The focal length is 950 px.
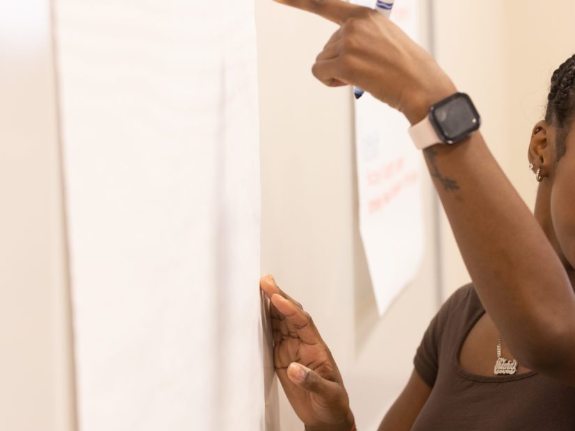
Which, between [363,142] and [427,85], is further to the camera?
[363,142]

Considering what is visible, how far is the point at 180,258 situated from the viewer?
76 cm

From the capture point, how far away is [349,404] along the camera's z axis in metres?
1.16

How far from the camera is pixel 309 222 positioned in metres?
1.15

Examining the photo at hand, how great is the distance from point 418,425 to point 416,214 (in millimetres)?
652

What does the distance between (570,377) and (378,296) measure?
619 mm

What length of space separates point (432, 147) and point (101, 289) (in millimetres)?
287

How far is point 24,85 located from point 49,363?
0.17m

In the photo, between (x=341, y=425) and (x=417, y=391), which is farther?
(x=417, y=391)

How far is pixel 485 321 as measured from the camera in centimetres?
117

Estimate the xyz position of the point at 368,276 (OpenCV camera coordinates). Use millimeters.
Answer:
(122, 91, 1426)

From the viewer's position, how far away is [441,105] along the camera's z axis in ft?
2.48

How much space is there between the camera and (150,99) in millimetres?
713

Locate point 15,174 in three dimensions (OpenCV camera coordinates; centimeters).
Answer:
(-15, -2, 55)

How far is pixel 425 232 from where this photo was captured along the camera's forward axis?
186cm

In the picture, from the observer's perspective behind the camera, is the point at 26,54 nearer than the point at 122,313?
Yes

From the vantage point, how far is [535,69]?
126 inches

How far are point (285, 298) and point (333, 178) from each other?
0.28 metres

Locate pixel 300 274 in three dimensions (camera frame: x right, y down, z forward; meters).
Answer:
(0.02, 0.07, 1.13)

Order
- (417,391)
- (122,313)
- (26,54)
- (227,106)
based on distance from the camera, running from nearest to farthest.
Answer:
1. (26,54)
2. (122,313)
3. (227,106)
4. (417,391)

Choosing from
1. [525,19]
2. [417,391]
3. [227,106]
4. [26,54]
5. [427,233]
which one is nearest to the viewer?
[26,54]

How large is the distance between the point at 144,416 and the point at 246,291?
0.25 meters

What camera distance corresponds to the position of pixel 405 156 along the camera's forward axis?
158 centimetres
